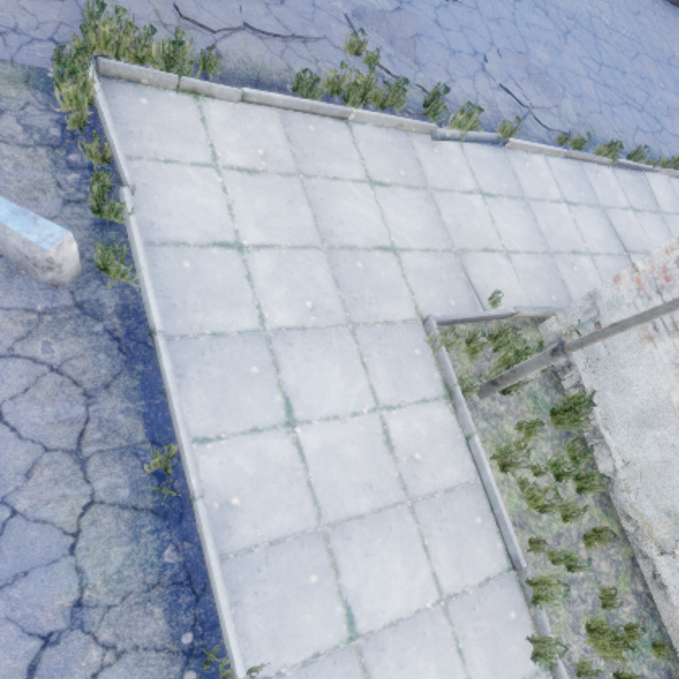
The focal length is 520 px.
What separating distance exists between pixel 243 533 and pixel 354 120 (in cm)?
562

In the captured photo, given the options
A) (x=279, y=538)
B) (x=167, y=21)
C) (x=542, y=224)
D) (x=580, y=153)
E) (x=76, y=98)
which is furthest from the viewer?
(x=580, y=153)

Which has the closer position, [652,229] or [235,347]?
[235,347]

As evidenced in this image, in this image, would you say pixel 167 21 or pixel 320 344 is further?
pixel 167 21

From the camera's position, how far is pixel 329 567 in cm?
438

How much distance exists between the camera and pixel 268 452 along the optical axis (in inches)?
183

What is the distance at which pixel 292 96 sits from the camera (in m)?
7.09

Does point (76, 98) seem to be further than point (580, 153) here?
No

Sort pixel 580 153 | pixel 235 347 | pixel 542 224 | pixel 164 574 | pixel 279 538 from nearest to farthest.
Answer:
1. pixel 164 574
2. pixel 279 538
3. pixel 235 347
4. pixel 542 224
5. pixel 580 153

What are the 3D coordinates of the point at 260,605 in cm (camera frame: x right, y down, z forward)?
(-65, 218, 399)

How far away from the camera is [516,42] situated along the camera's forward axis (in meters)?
10.8

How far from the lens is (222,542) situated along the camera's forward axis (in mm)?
4119

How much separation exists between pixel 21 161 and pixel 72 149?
47 cm

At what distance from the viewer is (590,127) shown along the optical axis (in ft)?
35.3

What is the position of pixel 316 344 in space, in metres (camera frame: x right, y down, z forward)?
(-0.23, 0.09, 5.46)

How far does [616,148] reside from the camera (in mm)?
10396

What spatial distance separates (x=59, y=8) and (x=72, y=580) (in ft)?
18.9

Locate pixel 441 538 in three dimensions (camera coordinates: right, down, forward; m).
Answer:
(1.04, 2.03, 4.99)

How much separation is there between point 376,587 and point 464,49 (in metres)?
9.13

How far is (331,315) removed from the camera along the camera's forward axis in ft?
18.8

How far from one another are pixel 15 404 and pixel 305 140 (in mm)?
4550

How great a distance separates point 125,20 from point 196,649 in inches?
237

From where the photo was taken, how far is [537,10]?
12.0 metres
